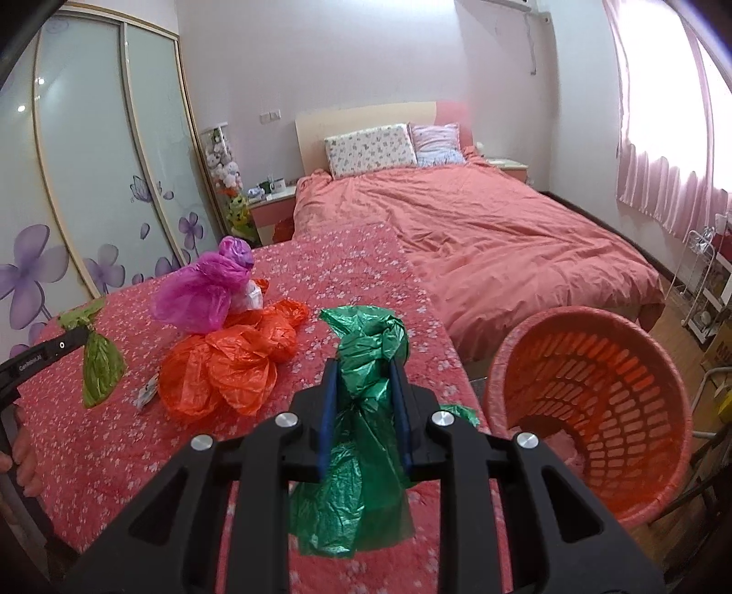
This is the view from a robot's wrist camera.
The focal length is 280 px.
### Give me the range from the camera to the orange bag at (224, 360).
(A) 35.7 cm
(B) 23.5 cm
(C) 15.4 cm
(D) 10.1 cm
B

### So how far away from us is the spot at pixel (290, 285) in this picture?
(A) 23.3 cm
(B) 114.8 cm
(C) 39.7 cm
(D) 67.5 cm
C

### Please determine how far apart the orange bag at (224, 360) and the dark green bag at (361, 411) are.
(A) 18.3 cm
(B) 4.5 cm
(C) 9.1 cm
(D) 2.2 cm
A

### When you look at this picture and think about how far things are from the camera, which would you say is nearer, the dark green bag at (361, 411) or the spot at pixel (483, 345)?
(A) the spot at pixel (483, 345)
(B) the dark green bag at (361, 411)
B

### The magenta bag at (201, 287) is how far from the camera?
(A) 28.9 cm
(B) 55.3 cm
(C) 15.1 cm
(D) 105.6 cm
A

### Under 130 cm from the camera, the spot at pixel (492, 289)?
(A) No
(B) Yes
B

